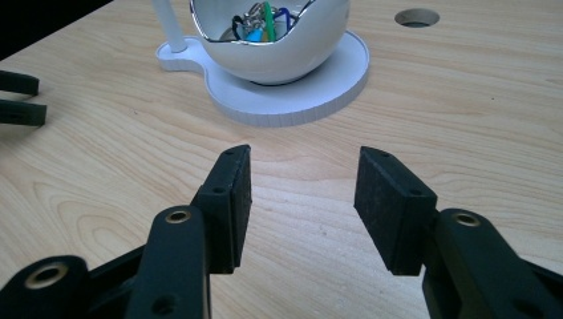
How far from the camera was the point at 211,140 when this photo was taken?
257mm

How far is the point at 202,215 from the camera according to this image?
0.071 m

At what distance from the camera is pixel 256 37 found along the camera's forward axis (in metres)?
0.270

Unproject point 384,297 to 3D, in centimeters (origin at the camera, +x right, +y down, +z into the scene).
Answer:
(5.6, 7.5, 15.6)

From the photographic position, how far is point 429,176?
0.200 meters

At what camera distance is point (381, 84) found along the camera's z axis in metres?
0.272

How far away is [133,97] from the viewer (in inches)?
12.73

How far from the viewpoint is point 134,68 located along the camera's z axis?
36.7 cm

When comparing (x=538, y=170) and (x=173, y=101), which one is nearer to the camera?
(x=538, y=170)

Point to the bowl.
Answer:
(272, 40)

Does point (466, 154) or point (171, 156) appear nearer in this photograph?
point (466, 154)

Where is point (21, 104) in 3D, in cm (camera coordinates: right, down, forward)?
(-26.3, -5.6, 29.1)

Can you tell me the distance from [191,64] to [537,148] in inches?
12.90

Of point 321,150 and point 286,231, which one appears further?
point 321,150

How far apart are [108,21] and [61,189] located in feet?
1.204

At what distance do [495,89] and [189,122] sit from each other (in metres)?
0.275

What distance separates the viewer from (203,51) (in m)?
0.340

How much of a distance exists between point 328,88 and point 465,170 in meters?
0.125
